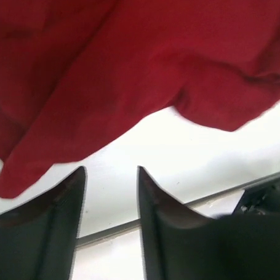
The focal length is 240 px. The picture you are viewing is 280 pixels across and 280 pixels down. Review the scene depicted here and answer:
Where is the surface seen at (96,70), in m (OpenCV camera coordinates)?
(-0.029, -0.046, 0.161)

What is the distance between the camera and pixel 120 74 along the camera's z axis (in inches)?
6.39

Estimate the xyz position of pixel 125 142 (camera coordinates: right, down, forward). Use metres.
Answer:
(-0.016, 0.002, 0.262)

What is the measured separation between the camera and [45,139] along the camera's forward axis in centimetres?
17.8

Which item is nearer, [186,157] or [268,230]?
[268,230]

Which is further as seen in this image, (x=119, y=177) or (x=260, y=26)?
(x=119, y=177)

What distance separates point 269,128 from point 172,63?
12.53 inches

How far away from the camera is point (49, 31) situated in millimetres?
154

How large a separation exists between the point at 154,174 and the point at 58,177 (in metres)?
0.131

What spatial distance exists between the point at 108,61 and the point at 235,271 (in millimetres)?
148

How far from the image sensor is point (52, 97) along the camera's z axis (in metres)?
0.171

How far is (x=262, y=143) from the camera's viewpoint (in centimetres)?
44.9

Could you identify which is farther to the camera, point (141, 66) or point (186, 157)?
point (186, 157)

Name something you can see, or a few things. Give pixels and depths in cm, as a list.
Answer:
- red cloth (107, 66): 15.9 cm

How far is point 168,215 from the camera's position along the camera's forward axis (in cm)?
7.7

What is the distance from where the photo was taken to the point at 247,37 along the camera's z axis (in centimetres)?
19.7

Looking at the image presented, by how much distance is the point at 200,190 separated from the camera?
410 mm
